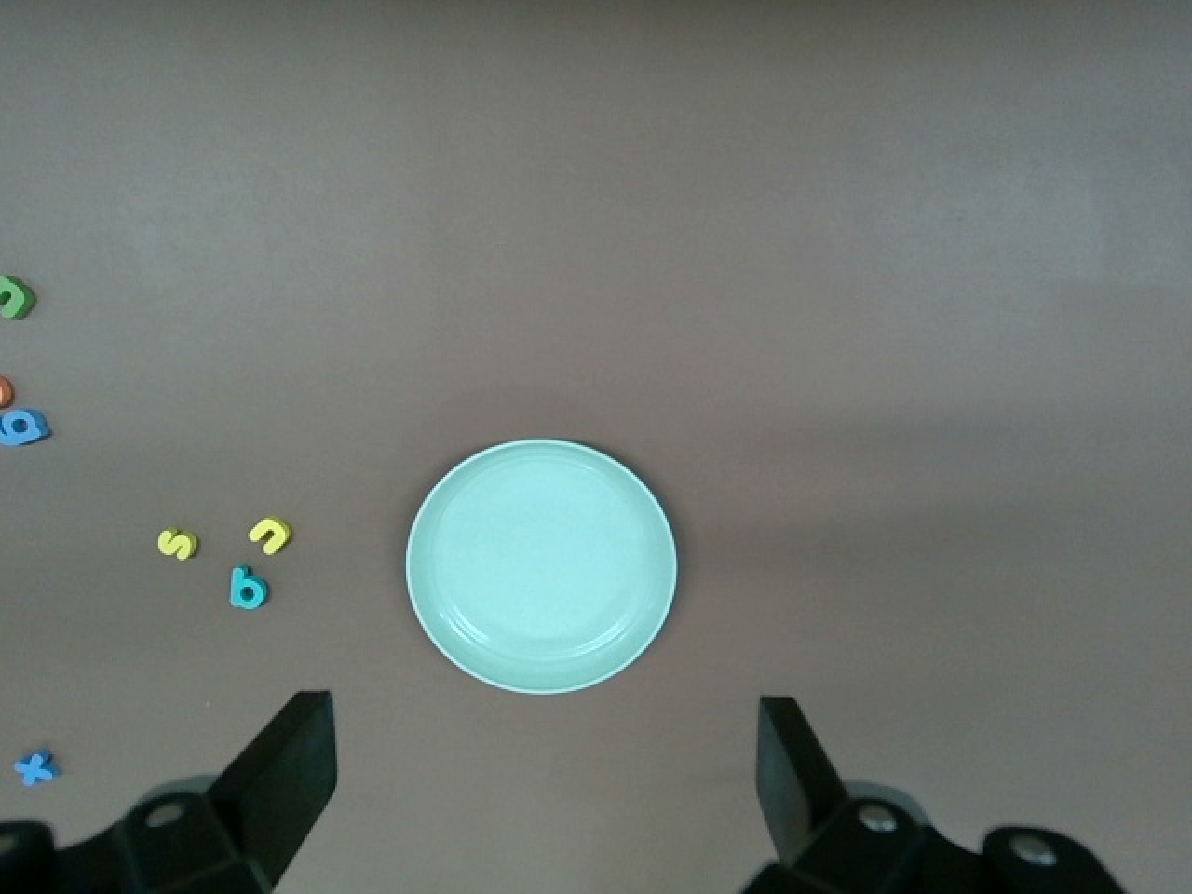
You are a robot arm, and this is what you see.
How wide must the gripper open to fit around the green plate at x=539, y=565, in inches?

approximately 7.9 in

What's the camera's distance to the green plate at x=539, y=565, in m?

approximately 0.551 m

